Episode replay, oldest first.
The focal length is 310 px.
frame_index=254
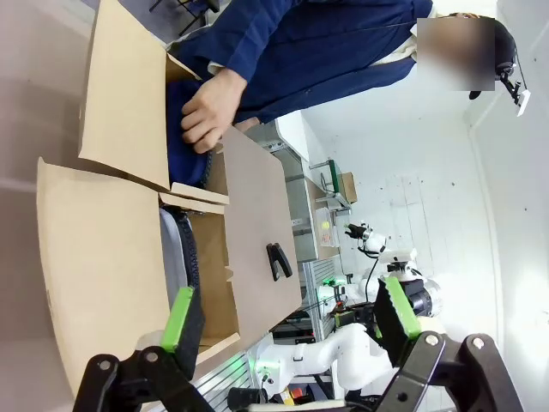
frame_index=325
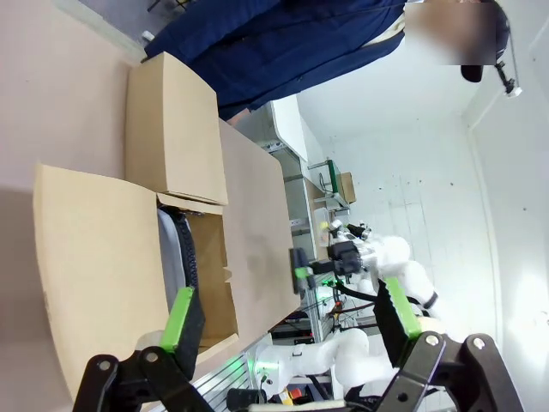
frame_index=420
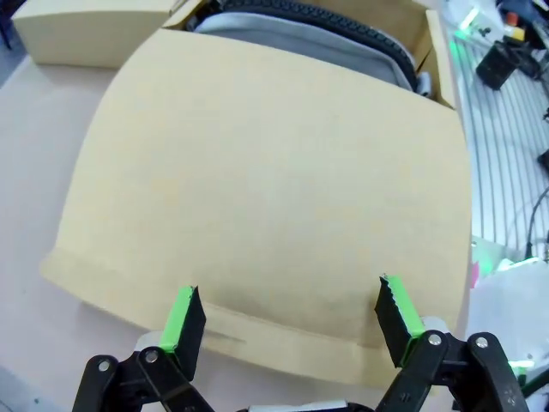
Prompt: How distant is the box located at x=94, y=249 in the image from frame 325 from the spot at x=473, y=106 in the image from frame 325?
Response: about 358.1cm

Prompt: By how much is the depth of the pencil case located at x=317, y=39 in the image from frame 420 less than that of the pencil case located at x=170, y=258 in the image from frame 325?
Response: 17.8cm

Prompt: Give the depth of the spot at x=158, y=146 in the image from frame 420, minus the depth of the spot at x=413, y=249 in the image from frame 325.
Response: -289.8cm

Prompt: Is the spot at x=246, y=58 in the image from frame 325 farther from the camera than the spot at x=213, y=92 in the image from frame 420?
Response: yes

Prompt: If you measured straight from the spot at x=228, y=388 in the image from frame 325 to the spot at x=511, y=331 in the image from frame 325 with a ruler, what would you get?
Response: about 300.4cm

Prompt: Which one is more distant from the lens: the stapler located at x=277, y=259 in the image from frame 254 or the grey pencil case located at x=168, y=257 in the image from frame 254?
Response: the stapler

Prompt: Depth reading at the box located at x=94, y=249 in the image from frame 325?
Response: about 25.7cm

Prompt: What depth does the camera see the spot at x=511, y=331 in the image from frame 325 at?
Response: about 230.7cm

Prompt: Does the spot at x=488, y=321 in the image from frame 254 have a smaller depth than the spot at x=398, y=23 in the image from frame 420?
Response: no

